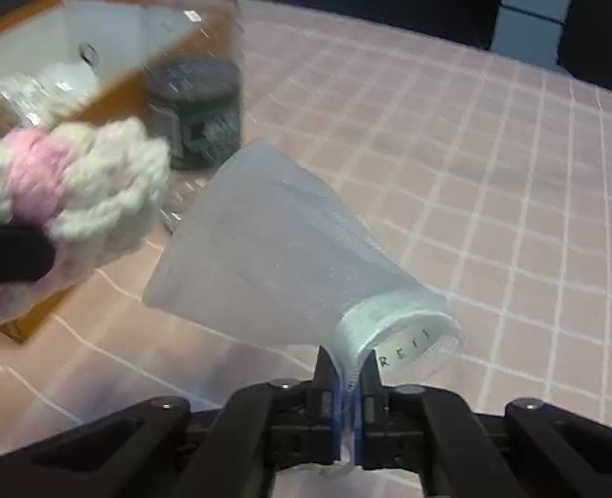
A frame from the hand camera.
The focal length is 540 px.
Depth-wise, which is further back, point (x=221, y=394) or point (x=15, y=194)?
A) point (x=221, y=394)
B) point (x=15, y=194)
A

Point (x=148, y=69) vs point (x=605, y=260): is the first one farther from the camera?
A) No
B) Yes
A

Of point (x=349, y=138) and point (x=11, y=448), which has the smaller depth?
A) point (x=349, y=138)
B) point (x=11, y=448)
B

